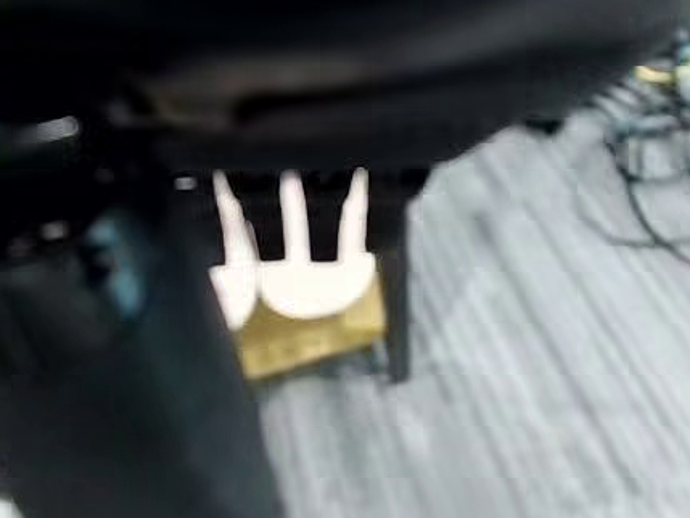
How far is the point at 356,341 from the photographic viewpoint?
52.8cm

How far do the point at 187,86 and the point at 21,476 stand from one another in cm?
6.1

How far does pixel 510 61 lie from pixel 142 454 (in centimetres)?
7.0

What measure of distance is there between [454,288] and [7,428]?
598mm

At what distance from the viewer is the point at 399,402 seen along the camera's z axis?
571 millimetres

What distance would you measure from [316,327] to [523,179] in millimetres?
375

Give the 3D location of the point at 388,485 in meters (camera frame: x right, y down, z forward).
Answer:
(0.046, 0.251, 0.530)

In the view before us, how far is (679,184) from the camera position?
0.64 meters

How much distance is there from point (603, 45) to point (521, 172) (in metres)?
0.69

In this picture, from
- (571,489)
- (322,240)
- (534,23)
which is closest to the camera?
(534,23)

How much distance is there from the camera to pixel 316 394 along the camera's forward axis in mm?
594

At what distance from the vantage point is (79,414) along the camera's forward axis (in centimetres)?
6.1

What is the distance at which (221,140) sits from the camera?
6.2 cm

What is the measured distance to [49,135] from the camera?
56 mm

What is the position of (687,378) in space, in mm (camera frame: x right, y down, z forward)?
(363, 129, 530)

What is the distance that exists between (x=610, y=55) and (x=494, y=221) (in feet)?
2.09

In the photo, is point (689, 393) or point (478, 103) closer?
point (478, 103)

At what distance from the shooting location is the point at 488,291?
620 mm

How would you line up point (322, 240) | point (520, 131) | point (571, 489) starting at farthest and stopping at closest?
1. point (520, 131)
2. point (571, 489)
3. point (322, 240)

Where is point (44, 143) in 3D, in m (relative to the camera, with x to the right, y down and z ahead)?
(-0.037, -0.014, 0.056)

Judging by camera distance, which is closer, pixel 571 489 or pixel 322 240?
pixel 322 240

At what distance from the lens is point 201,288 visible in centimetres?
7.4

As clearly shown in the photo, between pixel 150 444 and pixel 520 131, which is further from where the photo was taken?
pixel 520 131
